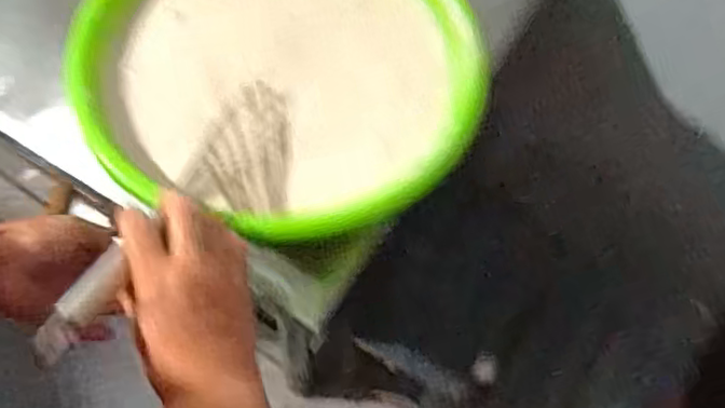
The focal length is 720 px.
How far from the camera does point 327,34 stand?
72.0 centimetres

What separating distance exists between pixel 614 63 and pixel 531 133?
14.9 cm

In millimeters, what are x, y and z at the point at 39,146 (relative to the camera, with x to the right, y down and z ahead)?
(-355, -64, 756)

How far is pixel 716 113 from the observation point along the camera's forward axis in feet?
3.278

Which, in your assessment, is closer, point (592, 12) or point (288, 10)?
point (288, 10)

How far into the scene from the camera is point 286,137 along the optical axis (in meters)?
0.641

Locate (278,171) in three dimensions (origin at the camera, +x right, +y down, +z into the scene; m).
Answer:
(-0.075, -0.030, 0.624)

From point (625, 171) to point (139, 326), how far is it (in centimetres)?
83.0

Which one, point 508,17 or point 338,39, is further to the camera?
point 508,17

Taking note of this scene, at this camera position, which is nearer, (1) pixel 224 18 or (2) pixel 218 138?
(2) pixel 218 138

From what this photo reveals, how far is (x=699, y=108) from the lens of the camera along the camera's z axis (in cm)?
100.3

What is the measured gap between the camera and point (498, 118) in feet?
3.494

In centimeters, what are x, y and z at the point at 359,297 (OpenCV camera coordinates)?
(-0.8, 14.9, 117.3)

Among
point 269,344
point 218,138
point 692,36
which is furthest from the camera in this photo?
point 269,344

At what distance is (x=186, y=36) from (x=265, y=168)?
0.188m

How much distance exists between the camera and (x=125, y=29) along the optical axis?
70.9 cm

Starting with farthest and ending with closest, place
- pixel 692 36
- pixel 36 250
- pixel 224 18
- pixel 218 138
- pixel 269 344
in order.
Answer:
pixel 269 344, pixel 692 36, pixel 224 18, pixel 218 138, pixel 36 250

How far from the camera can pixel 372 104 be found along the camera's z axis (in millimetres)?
724

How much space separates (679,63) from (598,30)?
110 millimetres

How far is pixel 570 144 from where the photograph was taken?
1.079 m

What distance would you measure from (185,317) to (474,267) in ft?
2.501

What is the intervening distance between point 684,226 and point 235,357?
858 mm

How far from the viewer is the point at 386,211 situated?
59.5 centimetres
